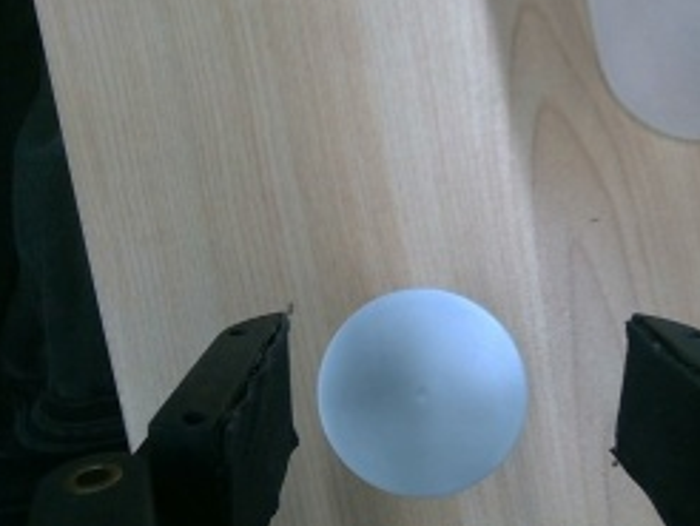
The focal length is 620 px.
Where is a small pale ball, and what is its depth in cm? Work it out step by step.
Location: (422, 393)
Edges: (317, 392), (527, 392)
Span in the image = 527 − 317 = 210 px
Physical span ≈ 4.0 cm
Distance = focal length × physical span / span in the image = 620 × 4.0 / 210 = 11.8 cm
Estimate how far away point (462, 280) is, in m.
0.17
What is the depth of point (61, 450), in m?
0.29
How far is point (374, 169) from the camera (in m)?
0.17
